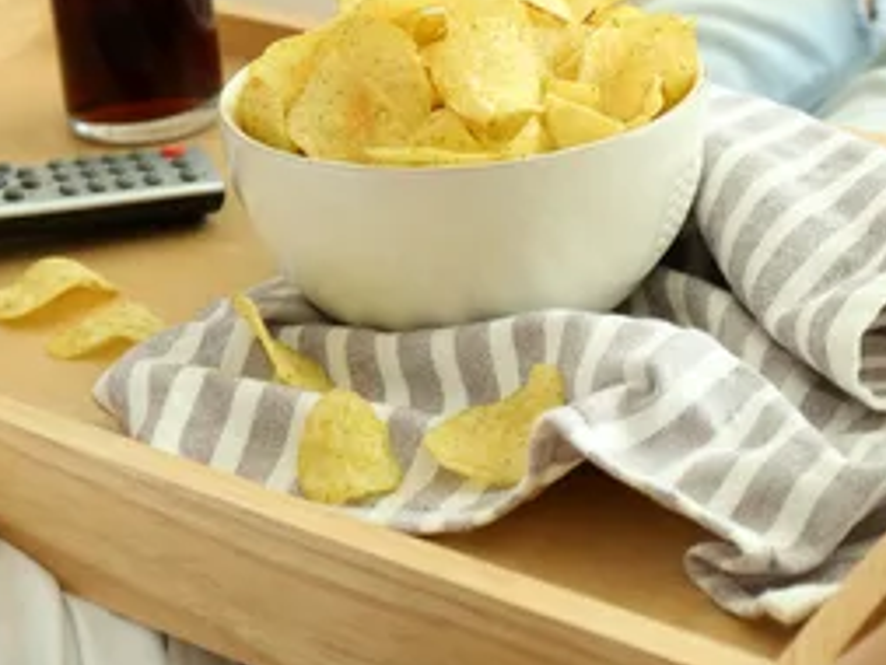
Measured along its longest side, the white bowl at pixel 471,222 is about 6 inches.
